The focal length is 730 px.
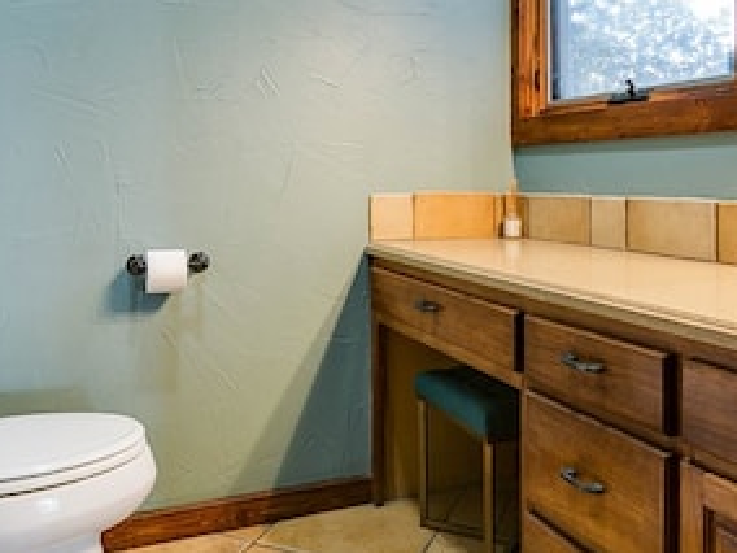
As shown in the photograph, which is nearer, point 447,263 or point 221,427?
point 447,263

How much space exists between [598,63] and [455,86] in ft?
1.41

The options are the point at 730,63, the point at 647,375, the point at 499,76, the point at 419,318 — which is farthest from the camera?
the point at 499,76

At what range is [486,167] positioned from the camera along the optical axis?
91.0 inches

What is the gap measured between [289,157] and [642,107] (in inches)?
37.8

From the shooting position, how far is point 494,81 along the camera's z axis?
7.47 ft

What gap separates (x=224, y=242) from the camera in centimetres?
202

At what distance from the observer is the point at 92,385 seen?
194 centimetres

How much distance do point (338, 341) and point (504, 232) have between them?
2.02ft

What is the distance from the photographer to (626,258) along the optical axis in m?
1.78

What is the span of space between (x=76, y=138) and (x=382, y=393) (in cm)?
113

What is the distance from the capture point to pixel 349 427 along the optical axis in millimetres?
2250

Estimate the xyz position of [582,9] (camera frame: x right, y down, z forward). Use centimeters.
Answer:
(64, -81, 211)

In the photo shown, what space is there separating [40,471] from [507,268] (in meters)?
1.00

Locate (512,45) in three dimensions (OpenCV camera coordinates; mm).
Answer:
(463, -748, 2266)

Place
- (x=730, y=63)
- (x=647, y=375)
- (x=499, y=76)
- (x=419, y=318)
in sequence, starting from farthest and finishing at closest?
(x=499, y=76) > (x=419, y=318) > (x=730, y=63) > (x=647, y=375)

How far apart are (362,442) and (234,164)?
91cm

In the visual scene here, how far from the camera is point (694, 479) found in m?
1.11

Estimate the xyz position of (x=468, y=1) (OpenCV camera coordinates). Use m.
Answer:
(0.32, -0.87, 2.20)

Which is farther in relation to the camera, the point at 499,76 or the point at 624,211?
the point at 499,76

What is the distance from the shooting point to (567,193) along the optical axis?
84.0 inches

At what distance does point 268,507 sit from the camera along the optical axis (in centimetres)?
217

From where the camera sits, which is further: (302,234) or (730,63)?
(302,234)
